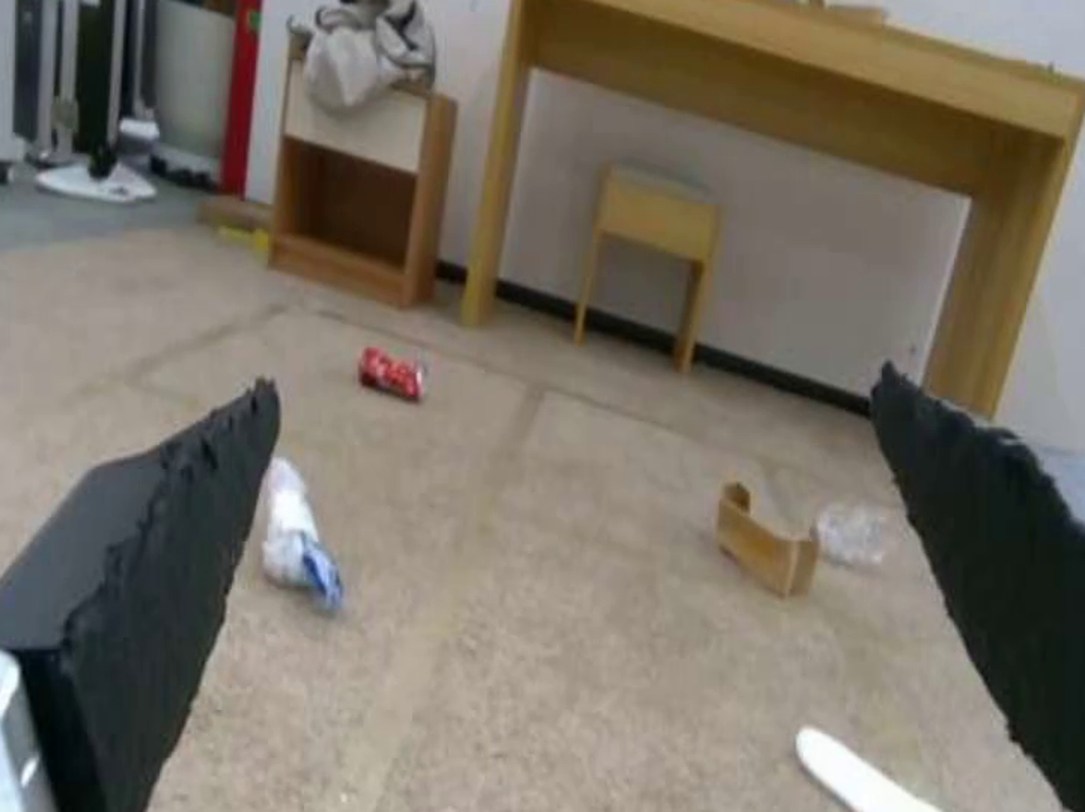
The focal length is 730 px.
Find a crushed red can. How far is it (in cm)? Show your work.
Location: (387, 373)
Edge pixels: (360, 363), (424, 384)
Span in pixels = sqrt((424 - 360)^2 + (384 - 363)^2) = 67 px
Physical span ≈ 12.5 cm
Depth = focal length * physical span / span in pixels = 730 * 12.5 / 67 = 136.2 cm
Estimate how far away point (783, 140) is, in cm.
214.6
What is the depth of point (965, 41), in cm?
207.7
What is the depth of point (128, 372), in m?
1.185
